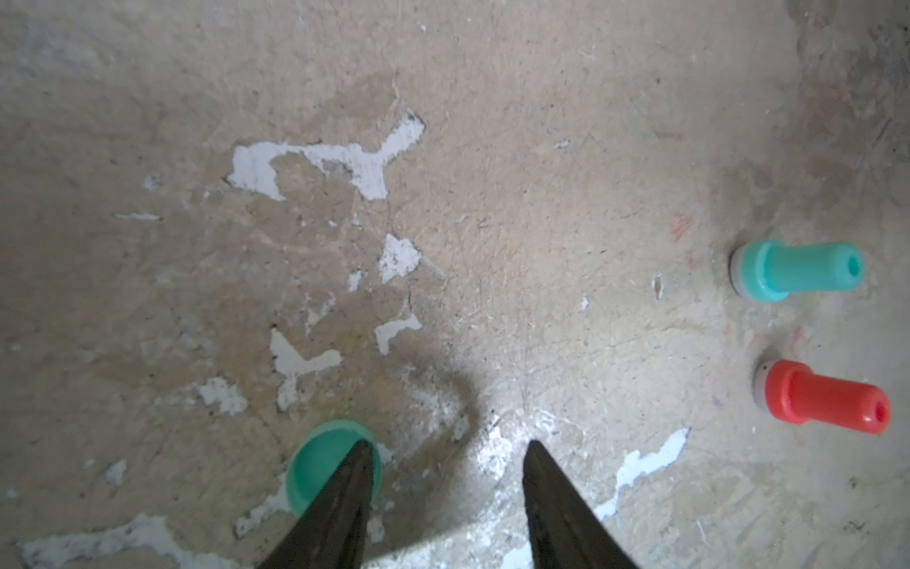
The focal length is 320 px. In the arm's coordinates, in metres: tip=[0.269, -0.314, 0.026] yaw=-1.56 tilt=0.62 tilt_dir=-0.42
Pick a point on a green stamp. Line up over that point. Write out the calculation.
Green stamp: pixel (798, 270)
Going straight down, the gripper lands at: (440, 441)
Offset right in the picture ≈ 0.144 m
Offset up in the picture ≈ 0.055 m
Picture right, in the arm's axes = (cos(yaw), sin(yaw)) = (cos(-1.56), sin(-1.56)) = (0.011, -1.000)
Picture up, in the arm's axes = (-sin(yaw), cos(yaw)) = (1.000, 0.011)
Move = offset right × picture right + offset up × picture up = 0.144 × (0.011, -1.000) + 0.055 × (1.000, 0.011) = (0.057, -0.143) m
New position = tip + move = (0.269, -0.314) + (0.057, -0.143) = (0.326, -0.457) m
Distance to move = √(0.057² + (-0.143)²) = 0.154 m
Lined up to begin with (within 0.02 m)? 0.154 ≥ 0.02, so no
